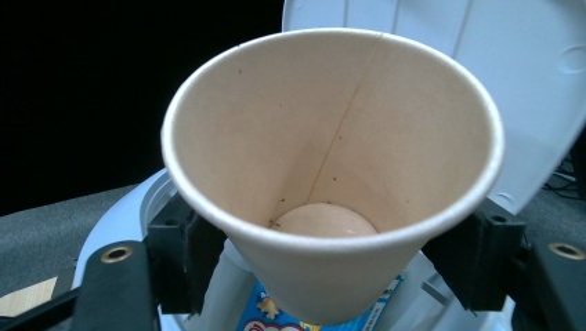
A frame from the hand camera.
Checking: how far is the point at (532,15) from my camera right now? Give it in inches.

3.9 inches

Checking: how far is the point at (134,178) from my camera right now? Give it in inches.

55.6 inches

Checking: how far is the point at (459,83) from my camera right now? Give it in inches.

2.8 inches

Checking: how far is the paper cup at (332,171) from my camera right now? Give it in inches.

5.3 inches

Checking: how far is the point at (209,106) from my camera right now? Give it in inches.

3.1 inches

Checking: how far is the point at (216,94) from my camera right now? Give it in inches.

3.2 inches

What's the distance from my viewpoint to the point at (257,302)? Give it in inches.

12.4 inches

